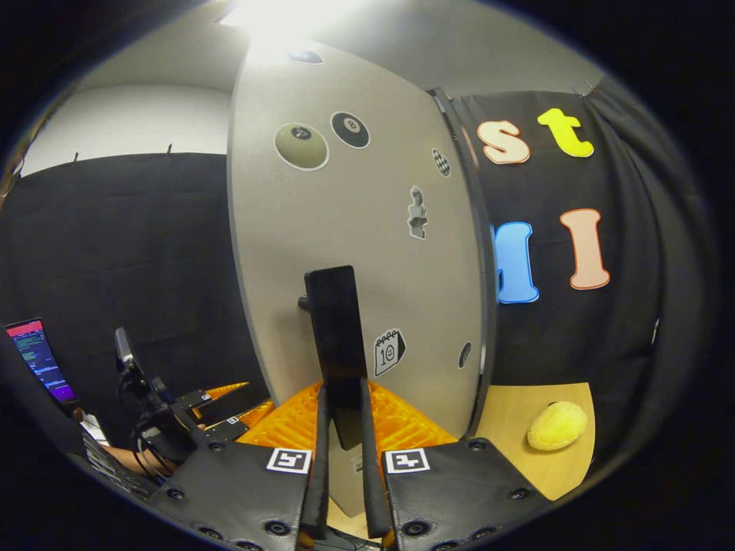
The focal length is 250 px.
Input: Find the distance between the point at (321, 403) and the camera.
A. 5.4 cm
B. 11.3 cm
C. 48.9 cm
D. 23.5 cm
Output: B
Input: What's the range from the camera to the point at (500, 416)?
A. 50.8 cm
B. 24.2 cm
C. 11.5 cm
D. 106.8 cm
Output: A
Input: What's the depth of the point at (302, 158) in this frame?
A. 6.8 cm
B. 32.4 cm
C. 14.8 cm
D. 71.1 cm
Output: C
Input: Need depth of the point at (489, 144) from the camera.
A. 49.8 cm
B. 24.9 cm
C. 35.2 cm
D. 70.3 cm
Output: D
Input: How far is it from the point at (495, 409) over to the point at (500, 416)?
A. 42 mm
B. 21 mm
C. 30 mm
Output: A
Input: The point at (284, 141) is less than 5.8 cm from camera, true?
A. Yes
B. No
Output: B
